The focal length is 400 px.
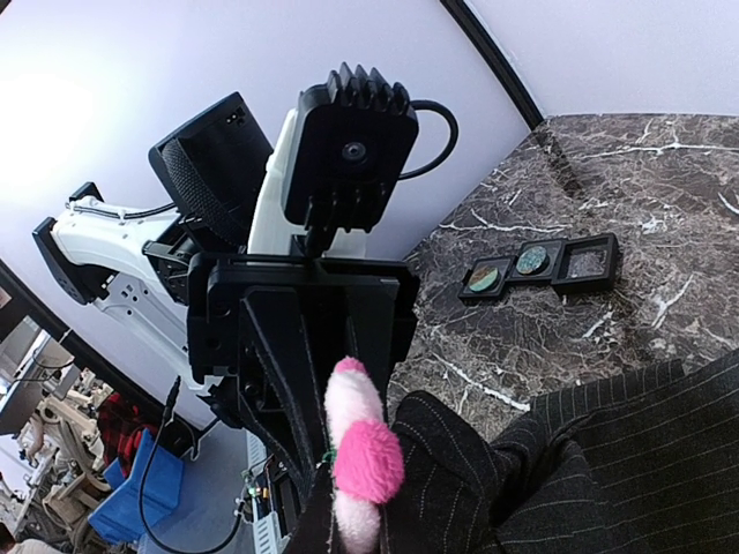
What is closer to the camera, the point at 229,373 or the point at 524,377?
the point at 229,373

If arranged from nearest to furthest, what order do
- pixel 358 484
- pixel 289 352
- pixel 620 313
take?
pixel 358 484, pixel 289 352, pixel 620 313

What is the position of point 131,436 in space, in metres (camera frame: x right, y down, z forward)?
(-0.479, 0.335, 0.691)

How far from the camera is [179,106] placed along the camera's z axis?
1.933 ft

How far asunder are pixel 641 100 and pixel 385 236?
519 millimetres

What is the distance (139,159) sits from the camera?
59.4cm

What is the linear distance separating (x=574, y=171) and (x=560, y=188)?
4.2 cm

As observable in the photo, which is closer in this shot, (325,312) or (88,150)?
(325,312)

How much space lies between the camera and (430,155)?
2.352 ft

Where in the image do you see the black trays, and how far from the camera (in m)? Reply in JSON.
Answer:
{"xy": [537, 263], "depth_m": 0.441}

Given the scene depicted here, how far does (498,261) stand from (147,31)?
69.2 centimetres

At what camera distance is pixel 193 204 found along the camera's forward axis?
22.2 cm

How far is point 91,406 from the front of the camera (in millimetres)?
1044

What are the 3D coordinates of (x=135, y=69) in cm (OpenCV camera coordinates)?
(-38.9, -36.1, 54.8)

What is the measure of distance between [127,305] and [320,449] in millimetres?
413

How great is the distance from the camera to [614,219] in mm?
410

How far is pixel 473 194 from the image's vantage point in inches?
28.07

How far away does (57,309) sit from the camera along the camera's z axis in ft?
2.03
